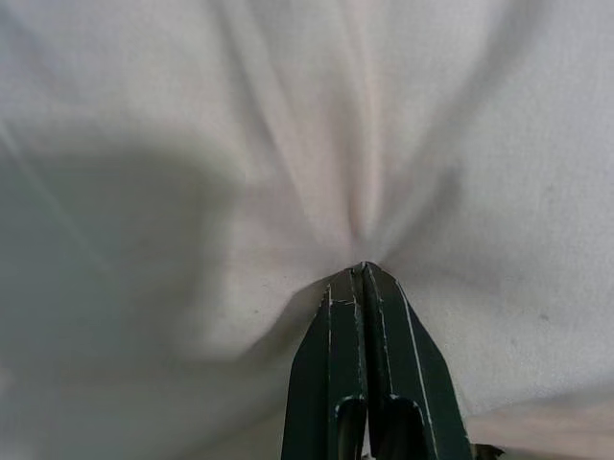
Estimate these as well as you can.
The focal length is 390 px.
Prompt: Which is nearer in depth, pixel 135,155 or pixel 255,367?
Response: Pixel 135,155 is closer to the camera.

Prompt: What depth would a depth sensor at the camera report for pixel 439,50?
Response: It's about 7.8cm away.

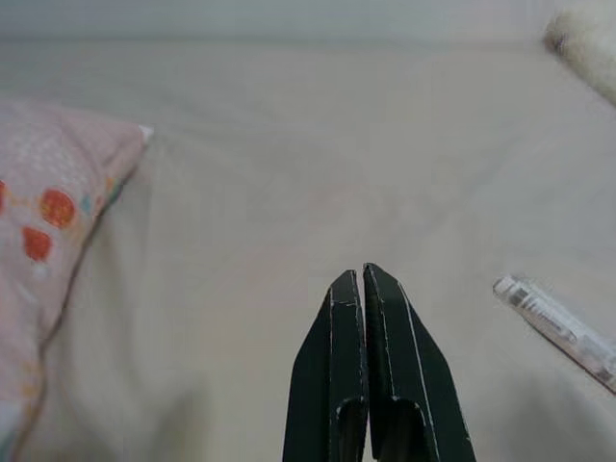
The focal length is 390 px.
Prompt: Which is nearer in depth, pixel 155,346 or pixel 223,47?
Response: Pixel 155,346 is closer to the camera.

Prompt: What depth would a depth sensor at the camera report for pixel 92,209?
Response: It's about 39.5cm away.

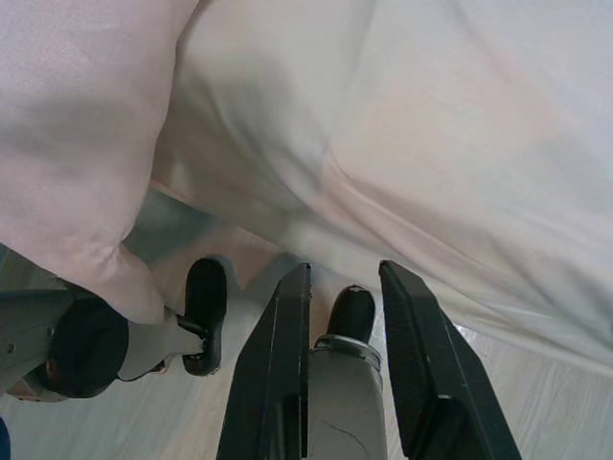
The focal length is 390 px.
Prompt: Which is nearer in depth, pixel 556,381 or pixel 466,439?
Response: Pixel 466,439 is closer to the camera.

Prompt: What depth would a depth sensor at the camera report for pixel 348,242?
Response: It's about 24.3cm away.

